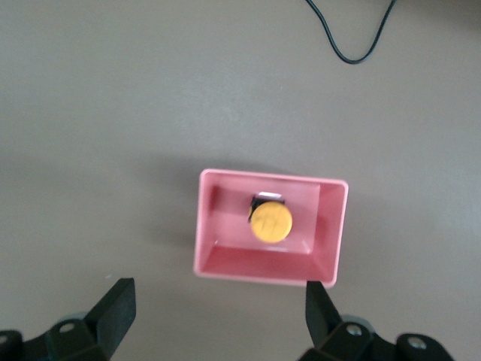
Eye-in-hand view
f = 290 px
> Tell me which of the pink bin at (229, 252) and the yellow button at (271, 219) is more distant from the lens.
The pink bin.
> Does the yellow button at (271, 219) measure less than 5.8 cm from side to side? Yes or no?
Yes.
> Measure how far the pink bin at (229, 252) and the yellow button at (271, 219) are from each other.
9.7 cm.
